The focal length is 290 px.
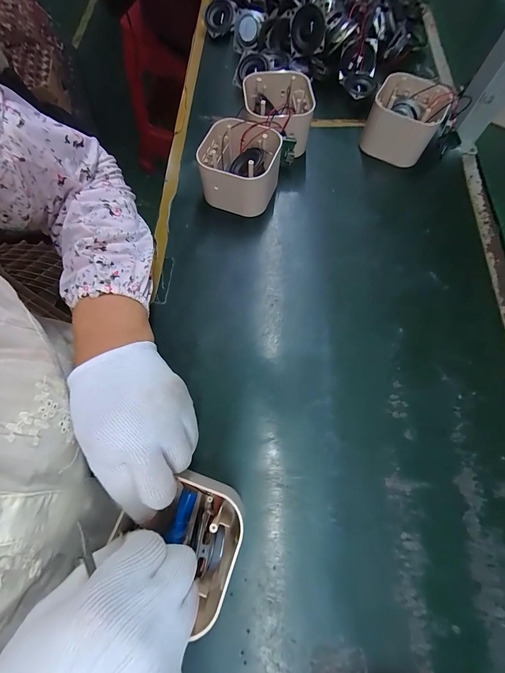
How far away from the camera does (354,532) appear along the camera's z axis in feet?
0.852

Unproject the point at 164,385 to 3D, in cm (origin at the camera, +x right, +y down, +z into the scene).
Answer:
(-6.6, 3.6, 21.9)

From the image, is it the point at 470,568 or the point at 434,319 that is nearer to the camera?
the point at 470,568

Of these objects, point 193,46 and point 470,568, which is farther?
point 193,46

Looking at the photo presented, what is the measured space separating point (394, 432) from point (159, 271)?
0.314 metres

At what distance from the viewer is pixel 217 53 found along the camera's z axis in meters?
0.513

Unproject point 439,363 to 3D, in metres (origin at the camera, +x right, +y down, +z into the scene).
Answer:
(0.198, 0.029, 0.310)

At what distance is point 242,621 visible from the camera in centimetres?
23.7

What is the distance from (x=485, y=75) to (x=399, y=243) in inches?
9.09

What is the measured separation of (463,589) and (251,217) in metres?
0.429

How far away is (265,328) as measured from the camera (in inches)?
12.84

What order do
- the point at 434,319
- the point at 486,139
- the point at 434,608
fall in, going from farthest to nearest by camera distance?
the point at 486,139 → the point at 434,319 → the point at 434,608

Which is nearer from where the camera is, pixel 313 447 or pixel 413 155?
pixel 313 447

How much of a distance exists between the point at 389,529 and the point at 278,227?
1.132ft

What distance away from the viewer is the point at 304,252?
0.356 meters

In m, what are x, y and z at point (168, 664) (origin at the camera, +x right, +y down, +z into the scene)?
(-0.042, 0.164, 0.146)

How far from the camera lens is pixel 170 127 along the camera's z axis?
3.570 feet

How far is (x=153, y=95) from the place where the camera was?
40.48 inches

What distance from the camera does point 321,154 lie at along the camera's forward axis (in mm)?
428

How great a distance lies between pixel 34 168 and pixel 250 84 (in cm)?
30.3

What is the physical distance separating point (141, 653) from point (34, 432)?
5.29 inches

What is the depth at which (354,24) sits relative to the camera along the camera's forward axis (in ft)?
1.331

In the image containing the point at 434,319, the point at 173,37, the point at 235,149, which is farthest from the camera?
the point at 173,37
